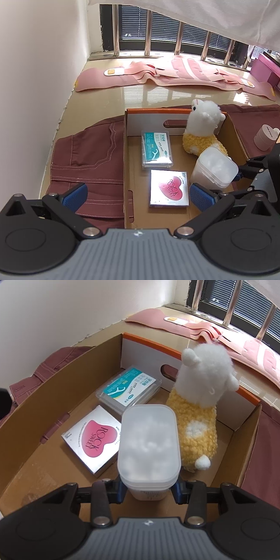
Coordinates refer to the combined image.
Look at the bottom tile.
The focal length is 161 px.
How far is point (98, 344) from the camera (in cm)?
32.3
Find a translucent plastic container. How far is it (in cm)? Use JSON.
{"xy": [149, 444], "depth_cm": 10.2}
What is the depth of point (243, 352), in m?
0.348
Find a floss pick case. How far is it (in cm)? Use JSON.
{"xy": [129, 390], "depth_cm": 20.9}
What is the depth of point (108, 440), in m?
0.181
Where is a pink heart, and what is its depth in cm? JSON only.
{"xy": [93, 439], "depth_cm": 18.0}
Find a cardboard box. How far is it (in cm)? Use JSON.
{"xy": [20, 418], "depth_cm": 14.0}
